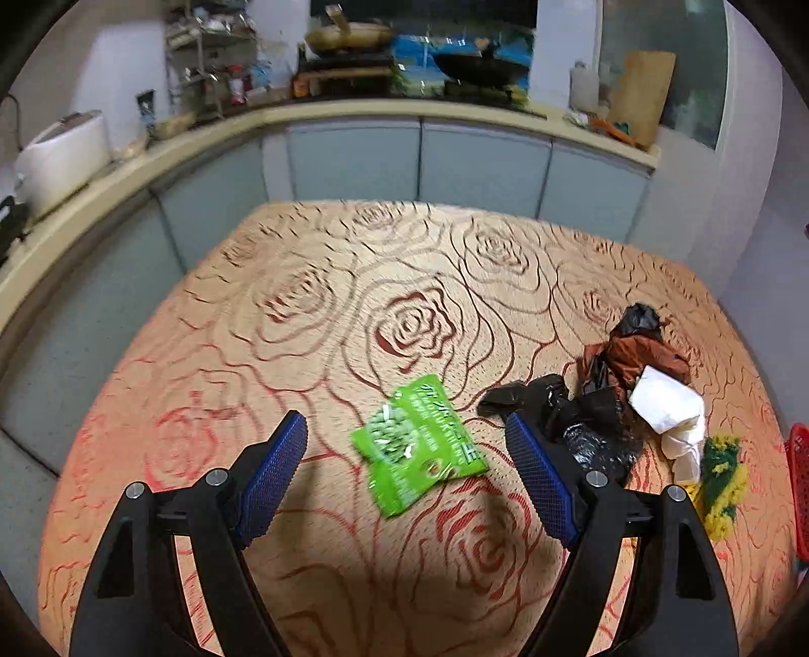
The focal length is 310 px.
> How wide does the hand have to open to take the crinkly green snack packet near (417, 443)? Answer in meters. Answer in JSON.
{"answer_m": 0.048}
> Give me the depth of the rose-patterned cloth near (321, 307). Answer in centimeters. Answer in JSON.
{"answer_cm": 22.6}
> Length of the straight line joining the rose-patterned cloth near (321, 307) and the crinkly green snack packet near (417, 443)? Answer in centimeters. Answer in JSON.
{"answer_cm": 13.2}
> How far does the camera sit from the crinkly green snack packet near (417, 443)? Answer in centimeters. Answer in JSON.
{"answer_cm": 13.7}
